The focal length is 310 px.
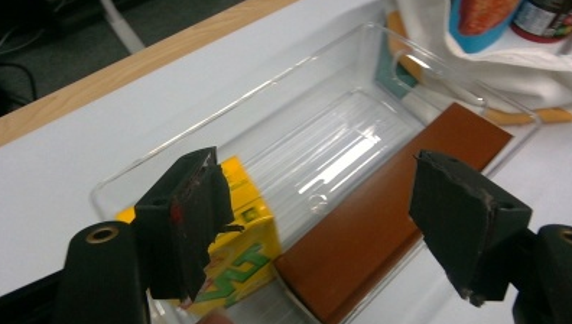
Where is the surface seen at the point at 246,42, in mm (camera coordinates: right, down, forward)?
(-50, -150, 393)

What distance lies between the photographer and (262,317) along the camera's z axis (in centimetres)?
22.1

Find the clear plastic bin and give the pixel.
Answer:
(343,132)

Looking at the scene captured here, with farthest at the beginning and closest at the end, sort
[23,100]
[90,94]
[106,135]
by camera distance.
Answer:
[23,100]
[90,94]
[106,135]

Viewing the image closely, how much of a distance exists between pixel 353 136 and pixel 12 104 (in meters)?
1.550

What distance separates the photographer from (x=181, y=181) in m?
0.080

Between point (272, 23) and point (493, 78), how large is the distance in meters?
0.270

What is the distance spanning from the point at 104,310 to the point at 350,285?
145mm

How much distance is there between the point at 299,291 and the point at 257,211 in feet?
0.200

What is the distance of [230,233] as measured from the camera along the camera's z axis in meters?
0.138

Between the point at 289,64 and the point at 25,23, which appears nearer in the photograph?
the point at 289,64

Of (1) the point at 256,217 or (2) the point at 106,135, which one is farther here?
(2) the point at 106,135

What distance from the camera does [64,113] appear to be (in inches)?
14.73

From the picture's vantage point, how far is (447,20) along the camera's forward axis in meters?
0.239

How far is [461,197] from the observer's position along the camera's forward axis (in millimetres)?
75

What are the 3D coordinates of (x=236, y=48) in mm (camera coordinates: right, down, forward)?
(-62, -141, 388)

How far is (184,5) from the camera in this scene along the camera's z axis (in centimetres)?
159.1

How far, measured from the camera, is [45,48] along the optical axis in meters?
1.481
